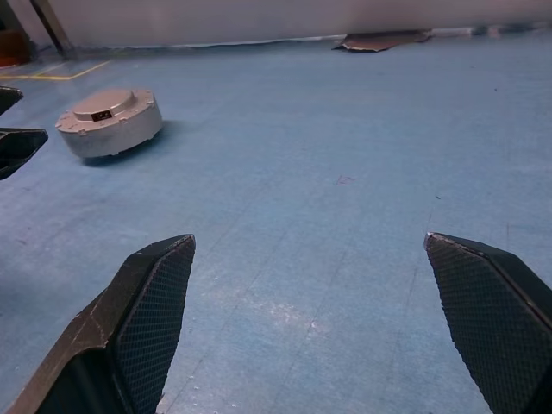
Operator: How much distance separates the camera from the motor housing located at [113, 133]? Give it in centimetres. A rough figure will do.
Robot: 33 centimetres
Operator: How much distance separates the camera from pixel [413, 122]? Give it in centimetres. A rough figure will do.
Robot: 31 centimetres
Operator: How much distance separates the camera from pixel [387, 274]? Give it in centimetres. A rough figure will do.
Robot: 19 centimetres
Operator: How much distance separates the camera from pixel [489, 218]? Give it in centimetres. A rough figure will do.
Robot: 21 centimetres
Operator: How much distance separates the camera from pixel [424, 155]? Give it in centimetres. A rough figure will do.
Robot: 27 centimetres
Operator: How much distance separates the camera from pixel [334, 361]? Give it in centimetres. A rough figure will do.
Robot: 16 centimetres
